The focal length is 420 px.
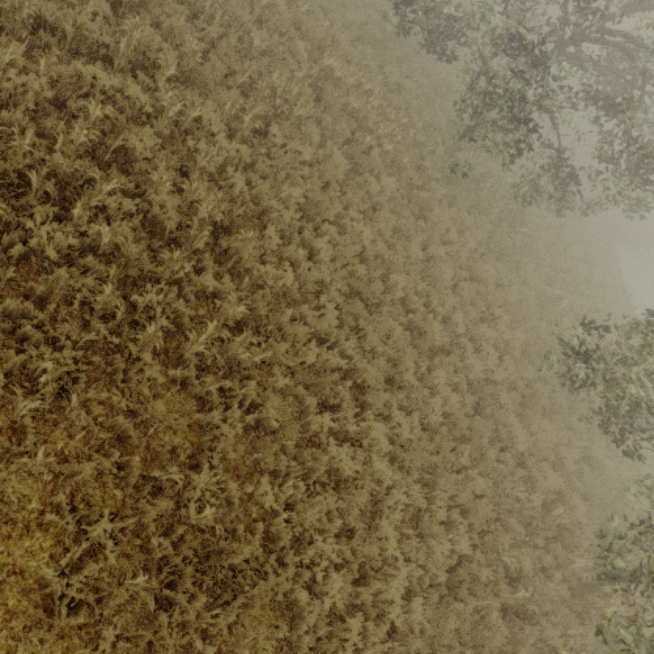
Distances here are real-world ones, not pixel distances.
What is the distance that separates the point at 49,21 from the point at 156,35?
1980 millimetres

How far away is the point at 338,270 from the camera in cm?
818

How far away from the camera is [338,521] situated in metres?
6.16

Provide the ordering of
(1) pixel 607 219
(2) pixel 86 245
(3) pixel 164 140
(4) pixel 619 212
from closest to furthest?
(2) pixel 86 245, (3) pixel 164 140, (1) pixel 607 219, (4) pixel 619 212

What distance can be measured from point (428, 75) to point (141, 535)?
1880 centimetres

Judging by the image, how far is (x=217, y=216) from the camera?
6.34 meters

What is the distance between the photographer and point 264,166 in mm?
8035

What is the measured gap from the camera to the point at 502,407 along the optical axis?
10949 mm

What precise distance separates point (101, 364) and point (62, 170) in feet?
8.35

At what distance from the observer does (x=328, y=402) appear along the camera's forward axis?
7.06 metres

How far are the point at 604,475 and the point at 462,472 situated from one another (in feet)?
22.7

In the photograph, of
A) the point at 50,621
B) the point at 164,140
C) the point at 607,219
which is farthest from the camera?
the point at 607,219

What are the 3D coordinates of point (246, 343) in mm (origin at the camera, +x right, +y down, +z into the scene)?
(-1141, 208, 5889)

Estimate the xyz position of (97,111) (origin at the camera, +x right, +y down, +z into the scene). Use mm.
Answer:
(-3279, -3080, 5652)

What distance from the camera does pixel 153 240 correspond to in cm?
602

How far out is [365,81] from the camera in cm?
1218

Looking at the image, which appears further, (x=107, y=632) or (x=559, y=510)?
(x=559, y=510)

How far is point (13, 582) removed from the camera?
395 centimetres

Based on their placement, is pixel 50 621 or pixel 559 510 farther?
pixel 559 510

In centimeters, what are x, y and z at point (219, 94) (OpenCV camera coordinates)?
(-206, -444, 759)

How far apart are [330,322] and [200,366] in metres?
2.37

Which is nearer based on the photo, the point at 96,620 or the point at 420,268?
the point at 96,620

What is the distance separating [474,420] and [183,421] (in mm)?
6773
